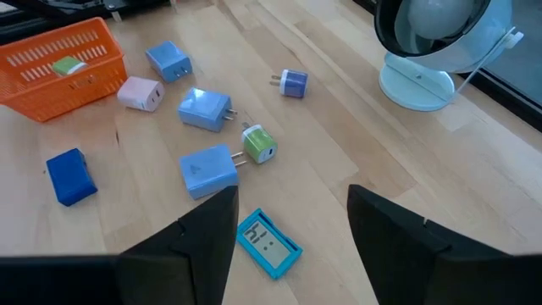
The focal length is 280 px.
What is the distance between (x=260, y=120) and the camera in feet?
1.216

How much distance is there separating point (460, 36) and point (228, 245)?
0.282 m

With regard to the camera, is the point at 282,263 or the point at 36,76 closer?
the point at 282,263

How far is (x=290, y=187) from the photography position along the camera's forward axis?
315mm

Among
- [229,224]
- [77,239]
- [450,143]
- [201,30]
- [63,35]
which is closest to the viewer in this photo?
[229,224]

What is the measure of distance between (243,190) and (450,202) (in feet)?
0.756

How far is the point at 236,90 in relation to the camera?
403mm

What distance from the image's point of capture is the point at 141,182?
32.0 cm

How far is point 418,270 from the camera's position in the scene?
2.49 inches

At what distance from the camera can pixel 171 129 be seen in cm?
36.3

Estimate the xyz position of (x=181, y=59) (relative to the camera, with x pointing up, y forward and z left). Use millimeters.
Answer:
(132, 399, 128)

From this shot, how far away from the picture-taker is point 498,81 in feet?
1.266

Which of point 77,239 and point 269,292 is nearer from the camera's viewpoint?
point 269,292

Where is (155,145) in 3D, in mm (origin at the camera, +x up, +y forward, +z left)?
(7, 349, 145)

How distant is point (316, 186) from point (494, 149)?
234mm

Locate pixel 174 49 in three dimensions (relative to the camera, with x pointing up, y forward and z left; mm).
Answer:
(152, 413, 143)

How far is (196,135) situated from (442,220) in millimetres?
302

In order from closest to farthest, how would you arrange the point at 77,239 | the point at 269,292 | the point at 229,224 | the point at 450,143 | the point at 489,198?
the point at 229,224 < the point at 269,292 < the point at 77,239 < the point at 489,198 < the point at 450,143

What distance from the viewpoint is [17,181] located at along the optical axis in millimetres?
320

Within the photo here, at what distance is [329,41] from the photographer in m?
0.467

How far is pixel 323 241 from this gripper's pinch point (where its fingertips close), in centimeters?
19.2

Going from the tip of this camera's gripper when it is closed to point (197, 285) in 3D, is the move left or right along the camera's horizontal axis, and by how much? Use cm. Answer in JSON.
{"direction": "left", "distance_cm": 2.7}

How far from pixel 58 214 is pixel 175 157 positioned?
0.136 m

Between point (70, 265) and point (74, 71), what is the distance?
0.426 meters

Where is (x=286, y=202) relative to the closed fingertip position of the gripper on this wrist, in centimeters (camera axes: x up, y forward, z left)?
(-3.9, 19.5, -0.8)

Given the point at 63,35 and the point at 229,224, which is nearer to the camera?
the point at 229,224

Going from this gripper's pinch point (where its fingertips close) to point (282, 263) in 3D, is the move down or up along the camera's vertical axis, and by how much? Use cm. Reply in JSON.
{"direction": "down", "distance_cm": 8.7}
